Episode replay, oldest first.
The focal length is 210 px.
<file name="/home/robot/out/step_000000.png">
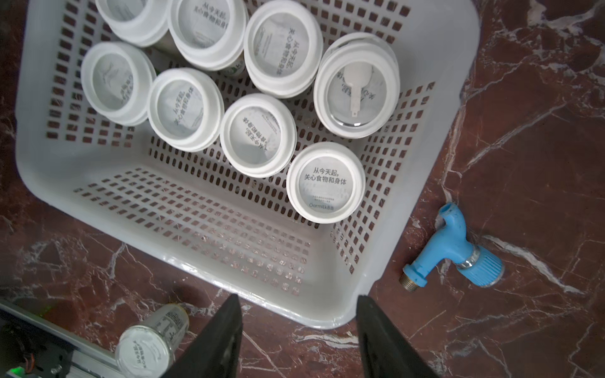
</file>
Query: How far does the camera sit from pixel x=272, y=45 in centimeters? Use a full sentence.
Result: Pixel x=272, y=45 appears at a camera distance of 18.8 cm.
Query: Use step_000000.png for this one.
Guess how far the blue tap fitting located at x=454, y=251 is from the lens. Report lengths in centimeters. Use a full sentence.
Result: The photo places the blue tap fitting located at x=454, y=251 at a depth of 24.1 cm.
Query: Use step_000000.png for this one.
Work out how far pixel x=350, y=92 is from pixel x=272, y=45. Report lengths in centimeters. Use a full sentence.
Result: As the crow flies, pixel x=350, y=92 to pixel x=272, y=45 is 7.9 cm.
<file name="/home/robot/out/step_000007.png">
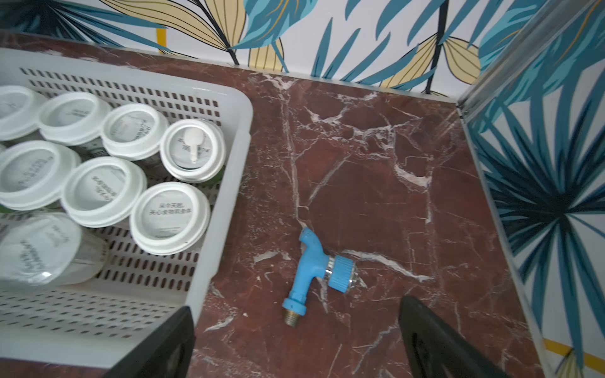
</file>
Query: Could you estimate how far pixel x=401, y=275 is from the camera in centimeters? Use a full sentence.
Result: From the lens, pixel x=401, y=275 is about 29.5 cm away.
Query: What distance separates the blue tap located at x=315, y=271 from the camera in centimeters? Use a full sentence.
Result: Seen from the camera, the blue tap located at x=315, y=271 lies at a depth of 26.3 cm.
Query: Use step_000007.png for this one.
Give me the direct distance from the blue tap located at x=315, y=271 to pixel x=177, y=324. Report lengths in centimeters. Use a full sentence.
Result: Between the blue tap located at x=315, y=271 and pixel x=177, y=324, the distance is 20.2 cm.
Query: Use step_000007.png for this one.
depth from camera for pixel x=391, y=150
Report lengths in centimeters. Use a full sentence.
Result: By my estimate, pixel x=391, y=150 is 38.8 cm from the camera.
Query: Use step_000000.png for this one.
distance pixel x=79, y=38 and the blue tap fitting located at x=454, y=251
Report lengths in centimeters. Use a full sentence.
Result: The vector from pixel x=79, y=38 to the blue tap fitting located at x=454, y=251 has a length of 44.3 cm.
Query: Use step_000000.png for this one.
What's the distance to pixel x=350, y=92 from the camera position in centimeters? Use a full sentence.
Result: Pixel x=350, y=92 appears at a camera distance of 18.7 cm.
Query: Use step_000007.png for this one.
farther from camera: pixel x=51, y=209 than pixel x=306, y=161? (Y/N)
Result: N.
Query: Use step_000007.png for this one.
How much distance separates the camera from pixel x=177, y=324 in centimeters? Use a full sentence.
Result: Measured from the camera, pixel x=177, y=324 is 7.9 cm away.
